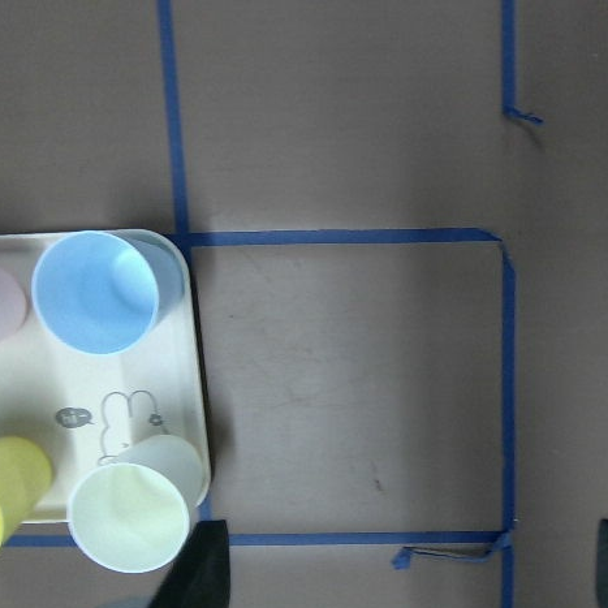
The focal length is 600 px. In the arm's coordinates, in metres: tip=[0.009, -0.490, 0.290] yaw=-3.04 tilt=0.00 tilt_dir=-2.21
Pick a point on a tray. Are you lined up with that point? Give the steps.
Tray: at (86, 406)
Where the gripper would land: (390, 347)
Gap right in the picture ~ -0.235 m
Gap up in the picture ~ -0.040 m
Picture right, in the arm's axes = (cos(yaw), sin(yaw)) = (cos(-3.04), sin(-3.04)) = (-0.995, -0.101)
Picture up, in the arm's axes = (-sin(yaw), cos(yaw)) = (0.101, -0.995)
Move = gap right * picture right + gap up * picture up = -0.235 * (-0.995, -0.101) + (-0.040) * (0.101, -0.995) = (0.230, 0.064) m
Target = tip + move = (0.009, -0.490) + (0.230, 0.064) = (0.239, -0.426) m
Distance to move = sqrt(0.230**2 + 0.064**2) = 0.239 m
Lined up (within 0.02 m)? 0.239 >= 0.02, so no
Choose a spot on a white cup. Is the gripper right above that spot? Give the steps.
White cup: at (132, 507)
Where the gripper would land: (390, 347)
Gap right in the picture ~ -0.186 m
Gap up in the picture ~ -0.103 m
Picture right, in the arm's axes = (cos(yaw), sin(yaw)) = (cos(-3.04), sin(-3.04)) = (-0.995, -0.101)
Picture up, in the arm's axes = (-sin(yaw), cos(yaw)) = (0.101, -0.995)
Move = gap right * picture right + gap up * picture up = -0.186 * (-0.995, -0.101) + (-0.103) * (0.101, -0.995) = (0.175, 0.121) m
Target = tip + move = (0.009, -0.490) + (0.175, 0.121) = (0.184, -0.369) m
Distance to move = sqrt(0.175**2 + 0.121**2) = 0.213 m
Lined up (within 0.02 m)? 0.213 >= 0.02, so no
